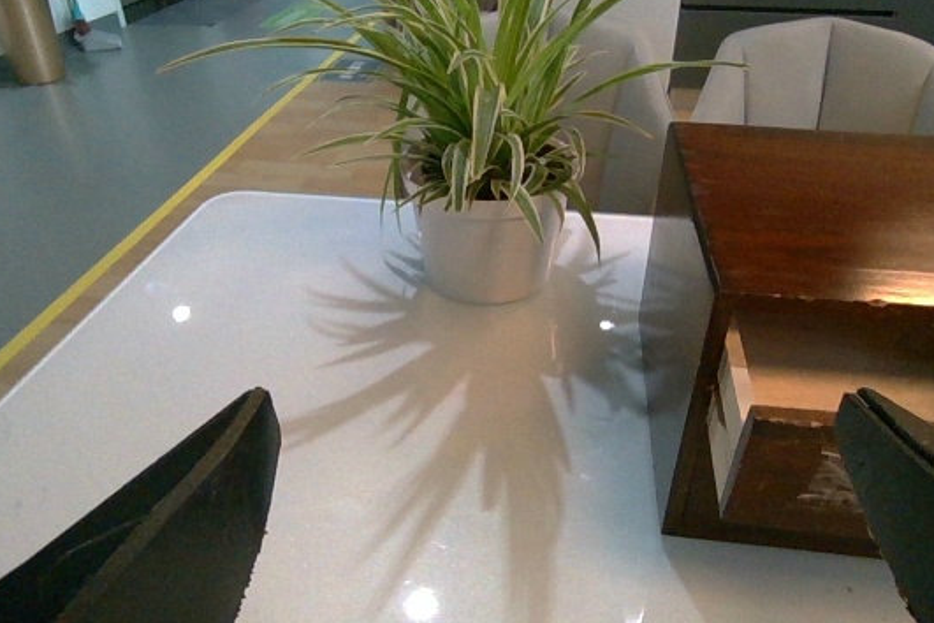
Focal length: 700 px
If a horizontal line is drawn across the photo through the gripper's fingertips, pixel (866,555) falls below it.
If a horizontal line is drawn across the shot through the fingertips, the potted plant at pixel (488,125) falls above it.
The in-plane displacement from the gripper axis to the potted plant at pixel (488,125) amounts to 7 millimeters to the left and 95 millimeters down.
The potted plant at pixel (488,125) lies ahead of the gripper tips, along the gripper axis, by 410 millimeters.
